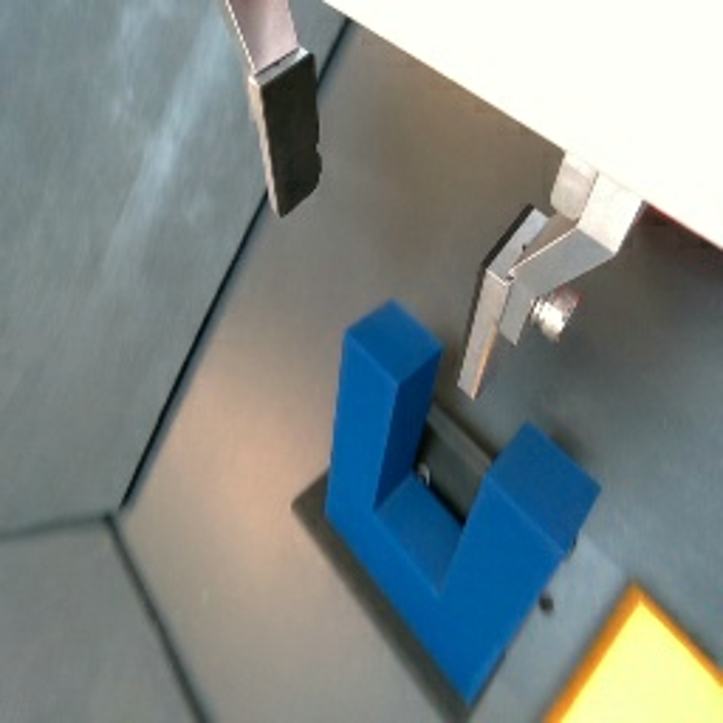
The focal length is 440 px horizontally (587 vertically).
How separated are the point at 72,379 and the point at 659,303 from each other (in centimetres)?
38.7

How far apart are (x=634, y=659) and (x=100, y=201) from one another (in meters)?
0.369

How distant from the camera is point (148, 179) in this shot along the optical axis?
317mm

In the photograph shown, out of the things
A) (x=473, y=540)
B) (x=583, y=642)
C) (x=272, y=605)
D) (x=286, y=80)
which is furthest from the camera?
(x=272, y=605)

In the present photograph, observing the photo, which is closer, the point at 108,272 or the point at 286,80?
the point at 286,80

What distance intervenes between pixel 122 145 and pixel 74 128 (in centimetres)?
3.2

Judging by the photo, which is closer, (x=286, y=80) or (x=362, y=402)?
(x=286, y=80)

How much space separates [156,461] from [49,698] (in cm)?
13.5

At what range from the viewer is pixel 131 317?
1.095ft

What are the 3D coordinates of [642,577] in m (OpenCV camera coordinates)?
(0.133, 0.075, 0.201)

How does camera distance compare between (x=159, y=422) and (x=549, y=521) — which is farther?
(x=159, y=422)

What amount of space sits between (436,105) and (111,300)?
10.07 inches

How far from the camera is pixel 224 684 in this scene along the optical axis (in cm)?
30.0

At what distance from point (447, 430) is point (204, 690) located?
0.775ft

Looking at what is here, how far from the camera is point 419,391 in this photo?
0.186 meters

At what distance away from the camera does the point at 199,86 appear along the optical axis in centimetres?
31.0

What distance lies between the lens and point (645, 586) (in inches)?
7.86

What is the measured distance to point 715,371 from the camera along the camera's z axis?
0.198 m

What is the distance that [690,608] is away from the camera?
0.191 m

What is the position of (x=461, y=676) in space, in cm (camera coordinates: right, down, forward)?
(4.8, 10.6, 19.6)

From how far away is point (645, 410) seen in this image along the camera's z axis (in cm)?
20.8

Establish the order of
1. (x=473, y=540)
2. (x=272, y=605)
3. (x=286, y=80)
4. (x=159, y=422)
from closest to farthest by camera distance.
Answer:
(x=286, y=80)
(x=473, y=540)
(x=272, y=605)
(x=159, y=422)

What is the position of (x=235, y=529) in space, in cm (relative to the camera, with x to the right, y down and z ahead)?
(-8.4, 9.0, 31.3)
